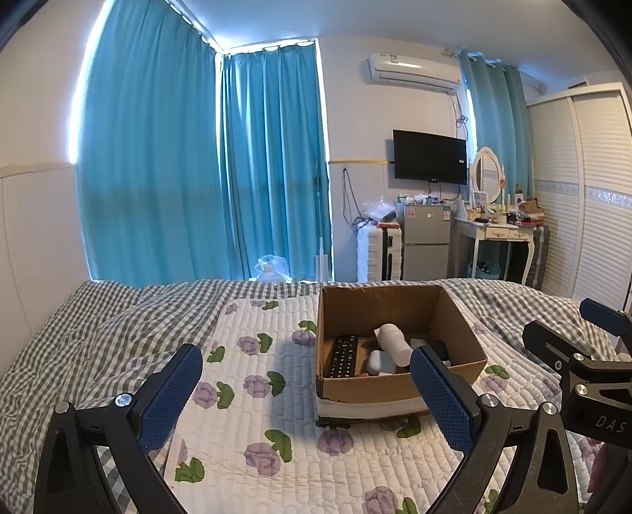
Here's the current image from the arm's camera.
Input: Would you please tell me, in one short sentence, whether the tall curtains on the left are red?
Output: No, the tall curtains on the left are blue.
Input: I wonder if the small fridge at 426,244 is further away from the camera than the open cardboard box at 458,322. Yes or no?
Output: Yes.
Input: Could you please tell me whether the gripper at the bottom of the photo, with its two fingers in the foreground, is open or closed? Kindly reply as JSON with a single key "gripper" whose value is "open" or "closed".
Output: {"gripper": "open"}
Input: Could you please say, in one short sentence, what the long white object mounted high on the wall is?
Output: It is an air conditioner.
